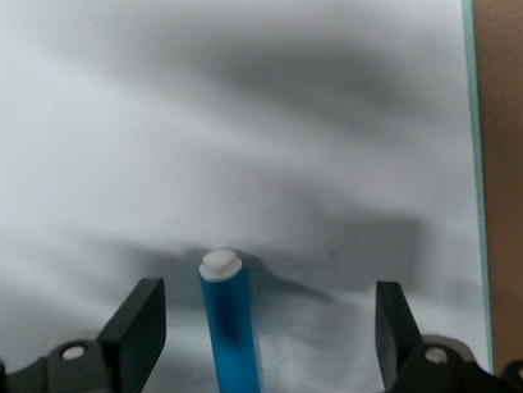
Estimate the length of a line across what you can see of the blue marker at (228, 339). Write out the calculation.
True size: about 1.5 cm
Edge pixels: (212, 342), (253, 337)
Size in the image = sqrt((253 - 212)^2 + (342 - 337)^2) = 41 px
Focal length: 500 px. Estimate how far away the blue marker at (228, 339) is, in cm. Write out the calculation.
Distance = focal length * true size / size in the image = 500 * 1.5 / 41 = 18.3 cm
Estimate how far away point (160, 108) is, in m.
0.17
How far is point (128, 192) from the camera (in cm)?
17.9
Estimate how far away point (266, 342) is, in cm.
19.1
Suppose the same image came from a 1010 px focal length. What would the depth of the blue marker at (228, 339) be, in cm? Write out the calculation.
Distance = focal length * true size / size in the image = 1010 * 1.5 / 41 = 37.0 cm
